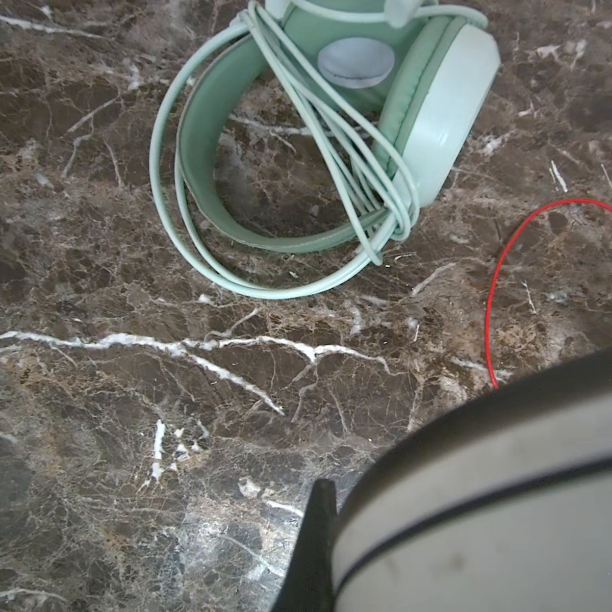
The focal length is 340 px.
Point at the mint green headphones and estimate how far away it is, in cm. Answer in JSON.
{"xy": [349, 65], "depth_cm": 20.7}
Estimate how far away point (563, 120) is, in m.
0.28
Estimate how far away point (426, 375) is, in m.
0.26
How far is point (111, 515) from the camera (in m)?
0.25
